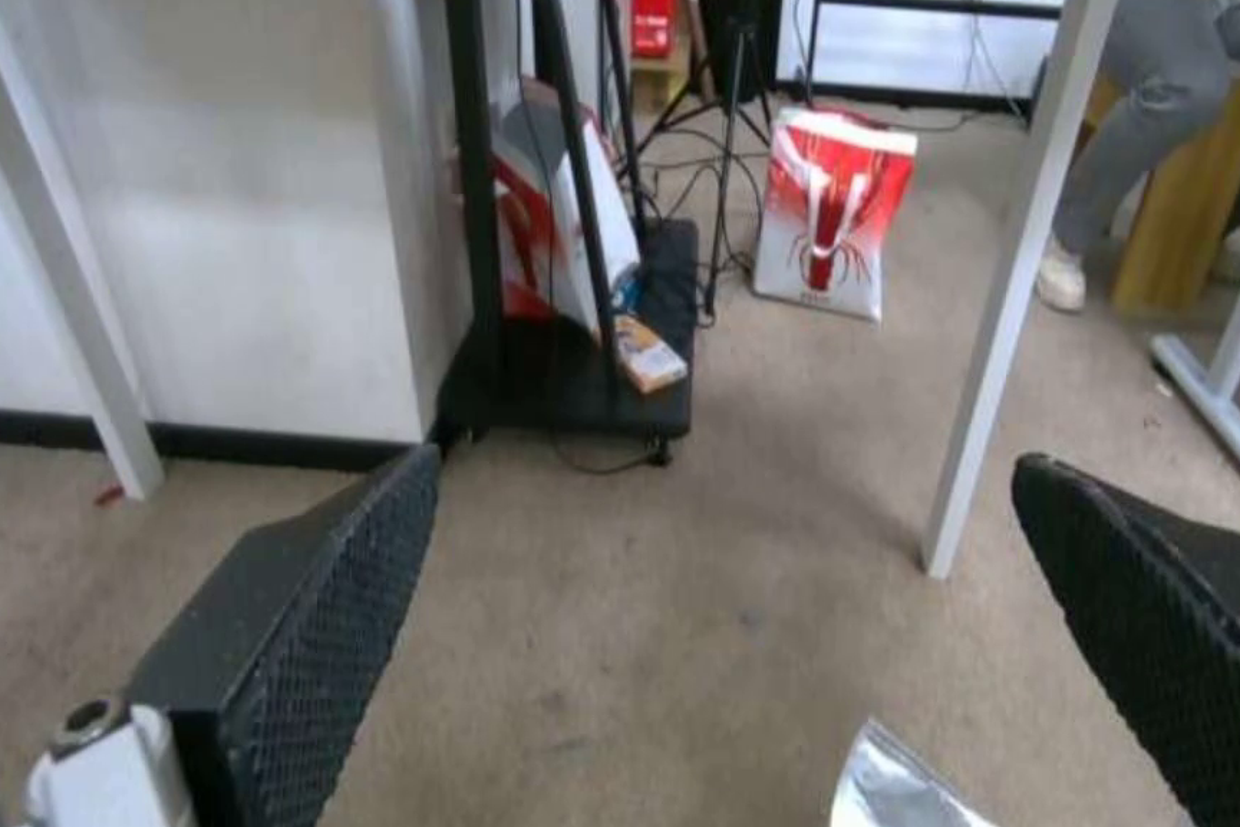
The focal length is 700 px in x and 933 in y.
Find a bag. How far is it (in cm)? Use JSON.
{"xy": [841, 167], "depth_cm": 144.9}
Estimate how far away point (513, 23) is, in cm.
140.9
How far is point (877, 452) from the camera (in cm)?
124.7
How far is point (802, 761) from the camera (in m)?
0.823
